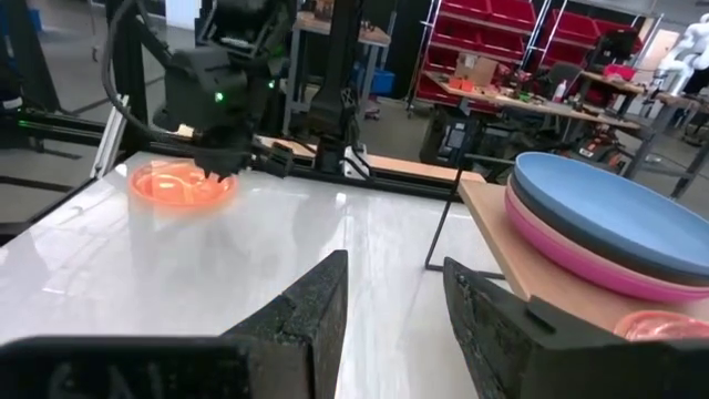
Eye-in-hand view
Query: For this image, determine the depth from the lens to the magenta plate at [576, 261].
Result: The magenta plate at [576, 261] lies at roughly 0.3 m from the camera.
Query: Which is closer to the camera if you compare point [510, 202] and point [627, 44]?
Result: Comparing point [510, 202] and point [627, 44], the smaller distance from the camera belongs to point [510, 202].
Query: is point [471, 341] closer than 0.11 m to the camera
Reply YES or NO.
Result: YES
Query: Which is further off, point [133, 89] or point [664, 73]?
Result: Comparing point [664, 73] and point [133, 89], the more distant object is point [664, 73].
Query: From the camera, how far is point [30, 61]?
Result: Measured from the camera, point [30, 61] is 2.5 m away.
